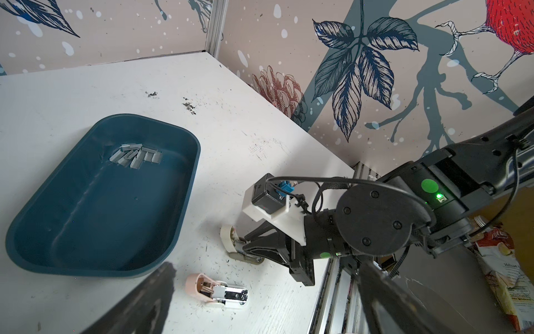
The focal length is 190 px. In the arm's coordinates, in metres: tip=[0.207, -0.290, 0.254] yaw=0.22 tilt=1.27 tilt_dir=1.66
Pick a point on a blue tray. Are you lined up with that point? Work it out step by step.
Blue tray: at (99, 221)
Spot straight below the gripper: (197, 329)
Gap right in the image ≈ -0.169 m
Gap up in the image ≈ 0.111 m
Image right, in the arm's axes = (cos(yaw), sin(yaw)) = (cos(0.22), sin(0.22)) = (0.976, 0.218)
Image up, in the arm's axes = (-sin(yaw), cos(yaw)) = (-0.218, 0.976)
Move = gap right × image right + gap up × image up = -0.169 × (0.976, 0.218) + 0.111 × (-0.218, 0.976) = (-0.189, 0.071) m
Goal = tip + move = (0.207, -0.290) + (-0.189, 0.071) = (0.018, -0.219) m
Distance to move = √((-0.189)² + 0.071²) = 0.202 m
Lined up (within 0.02 m)? 0.202 ≥ 0.02, so no
